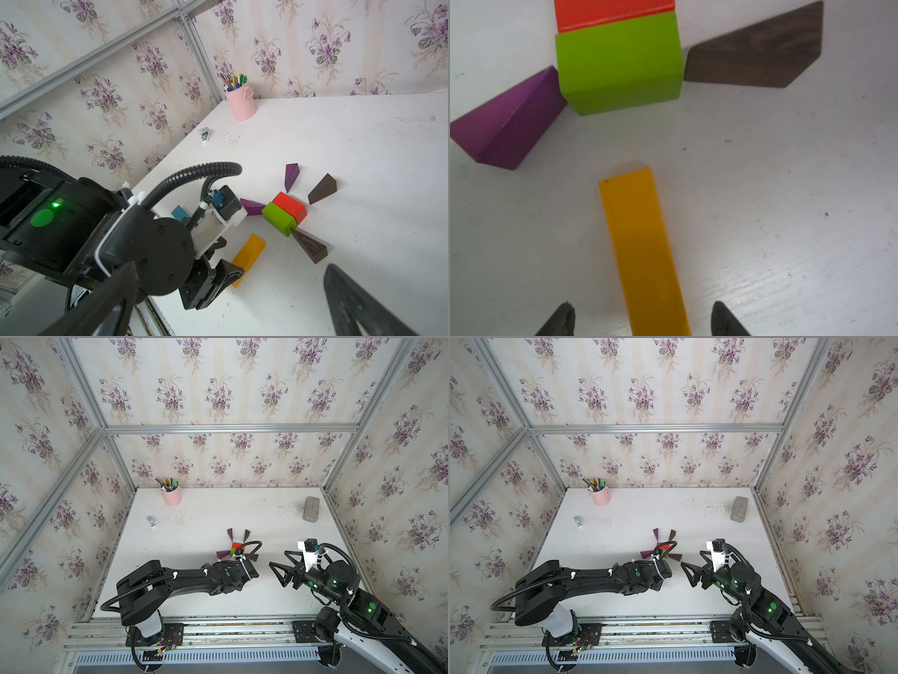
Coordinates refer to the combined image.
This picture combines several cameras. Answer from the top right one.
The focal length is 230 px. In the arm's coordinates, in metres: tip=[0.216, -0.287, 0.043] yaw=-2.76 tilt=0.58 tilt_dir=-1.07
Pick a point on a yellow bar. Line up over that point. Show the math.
Yellow bar: at (644, 264)
Spot straight below the gripper: (645, 297)
Gap right in the image ≈ 0.000 m
Gap up in the image ≈ 0.016 m
Image right, in the arm's axes = (cos(yaw), sin(yaw)) = (cos(-2.76), sin(-2.76)) = (-0.928, -0.372)
Image up, in the arm's axes = (-sin(yaw), cos(yaw)) = (0.372, -0.928)
Move = gap right · image right + gap up · image up = 0.000 · (-0.928, -0.372) + 0.016 · (0.372, -0.928) = (0.006, -0.015) m
New position = tip + move = (0.216, -0.287) + (0.006, -0.015) = (0.222, -0.302) m
Length of the move = √(0.006² + (-0.015)²) = 0.016 m
Already lined up (within 0.02 m)? 0.016 < 0.02, so yes
